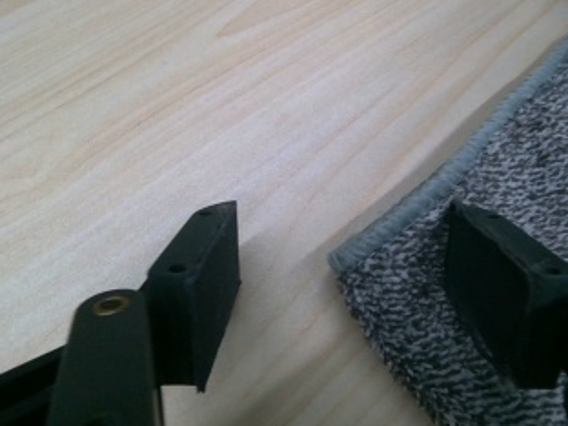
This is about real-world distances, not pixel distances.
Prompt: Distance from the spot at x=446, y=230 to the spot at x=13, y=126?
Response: 13.3 cm.

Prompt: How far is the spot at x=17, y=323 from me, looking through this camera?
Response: 10.8 cm.

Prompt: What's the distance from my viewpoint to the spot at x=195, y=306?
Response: 6.9 cm.

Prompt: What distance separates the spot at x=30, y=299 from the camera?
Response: 11.0 cm.

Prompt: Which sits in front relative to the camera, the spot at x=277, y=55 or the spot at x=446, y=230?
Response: The spot at x=446, y=230.

